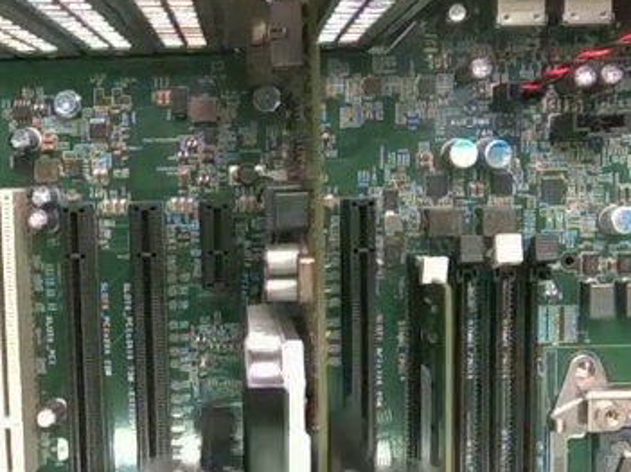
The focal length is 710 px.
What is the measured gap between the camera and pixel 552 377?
22.2 cm

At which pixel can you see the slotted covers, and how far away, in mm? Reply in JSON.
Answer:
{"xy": [17, 4], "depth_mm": 131}

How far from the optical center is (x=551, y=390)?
222 mm

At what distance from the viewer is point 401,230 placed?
0.699 ft

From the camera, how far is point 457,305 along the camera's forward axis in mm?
212

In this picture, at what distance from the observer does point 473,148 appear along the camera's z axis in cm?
20.5

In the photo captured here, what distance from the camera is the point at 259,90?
20.4 cm

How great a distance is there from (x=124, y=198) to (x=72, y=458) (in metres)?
0.080

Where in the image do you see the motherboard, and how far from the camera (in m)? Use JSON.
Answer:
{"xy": [142, 139], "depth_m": 0.203}

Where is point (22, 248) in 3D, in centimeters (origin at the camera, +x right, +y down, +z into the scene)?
(-8.4, 0.4, 19.5)

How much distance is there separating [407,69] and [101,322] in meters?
0.117

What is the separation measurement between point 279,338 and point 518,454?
0.352ft

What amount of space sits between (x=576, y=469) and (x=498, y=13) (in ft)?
0.447

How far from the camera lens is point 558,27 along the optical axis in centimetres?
21.1

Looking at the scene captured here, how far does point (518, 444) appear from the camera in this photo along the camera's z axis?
221 millimetres

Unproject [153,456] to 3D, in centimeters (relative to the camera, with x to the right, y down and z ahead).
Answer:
(-4.9, 6.6, 21.1)

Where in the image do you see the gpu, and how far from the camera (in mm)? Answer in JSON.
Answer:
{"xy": [279, 463], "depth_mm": 142}
